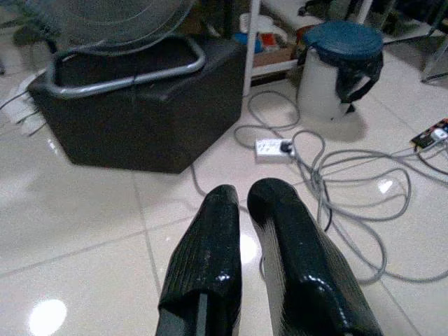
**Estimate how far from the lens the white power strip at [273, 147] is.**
101.5 centimeters.

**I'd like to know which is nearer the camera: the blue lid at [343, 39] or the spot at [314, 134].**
The blue lid at [343, 39].

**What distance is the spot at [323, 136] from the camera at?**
112.3 centimeters.

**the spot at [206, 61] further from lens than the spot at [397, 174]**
No.

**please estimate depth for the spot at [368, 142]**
110.4 centimeters.

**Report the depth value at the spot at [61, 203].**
88.5 centimeters.

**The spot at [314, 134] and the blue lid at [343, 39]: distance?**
34.6 centimeters.

